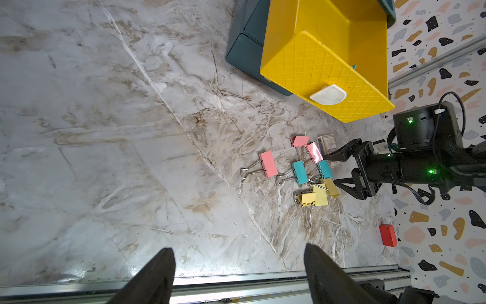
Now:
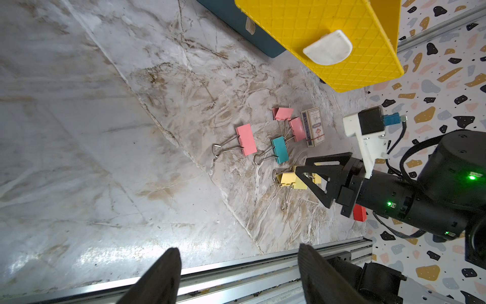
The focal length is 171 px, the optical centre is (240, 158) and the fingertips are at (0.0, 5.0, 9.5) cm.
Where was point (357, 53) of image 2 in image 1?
[352, 95]
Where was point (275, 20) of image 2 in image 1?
[288, 80]
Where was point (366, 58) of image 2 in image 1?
[361, 98]
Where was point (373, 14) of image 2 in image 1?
[357, 73]
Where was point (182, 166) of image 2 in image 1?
[217, 186]
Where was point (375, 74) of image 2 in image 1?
[371, 108]
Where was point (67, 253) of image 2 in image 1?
[136, 251]
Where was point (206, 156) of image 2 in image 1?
[236, 178]
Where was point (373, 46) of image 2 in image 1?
[363, 91]
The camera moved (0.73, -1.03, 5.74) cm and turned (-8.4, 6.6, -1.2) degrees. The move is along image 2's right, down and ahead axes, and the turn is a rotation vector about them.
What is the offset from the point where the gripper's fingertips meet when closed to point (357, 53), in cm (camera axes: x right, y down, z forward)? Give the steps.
In image 1: (352, 95)
Lens distortion: small
Without the rotation = (352, 95) rotated by (8.4, -6.6, 1.2) degrees = (333, 72)
Shift in x = 333 - 357 = -24 px
Pixels from centre = 333 - 240 = 93 px
Depth = (focal length * move right - pixels from centre * move ahead) / shift = (171 * 0.73 - 93 * 5.74) / (-24) = (124.83 - 533.82) / (-24) = -408.99 / (-24) = 17.0 cm
Right of the camera: about 11.7 cm
Down from the camera: about -9.8 cm
From the fingertips = (right, down, depth) - fingertips = (11.7, -9.8, 17.0) - (0.0, 5.0, 9.5) = (11.7, -14.8, 7.5) cm
Would the fingertips close on that exact spot? no
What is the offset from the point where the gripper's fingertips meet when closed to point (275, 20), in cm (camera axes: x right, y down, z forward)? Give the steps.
In image 1: (288, 80)
Lens distortion: small
Without the rotation = (288, 80) rotated by (8.4, -6.6, 1.2) degrees = (272, 51)
Shift in y = 51 - 20 = 31 px
Pixels from centre = 51 - 158 = -107 px
Depth = (focal length * move down - pixels from centre * move ahead) / shift = (171 * (-1.03) - (-107) * 5.74) / 31 = (-176.13 - (-614.18)) / 31 = 438.05 / 31 = 14.1 cm
Right of the camera: about 2.9 cm
Down from the camera: about -10.7 cm
From the fingertips = (right, down, depth) - fingertips = (2.9, -10.7, 14.1) - (0.0, 5.0, 9.5) = (2.9, -15.7, 4.6) cm
Would the fingertips close on that exact spot? no
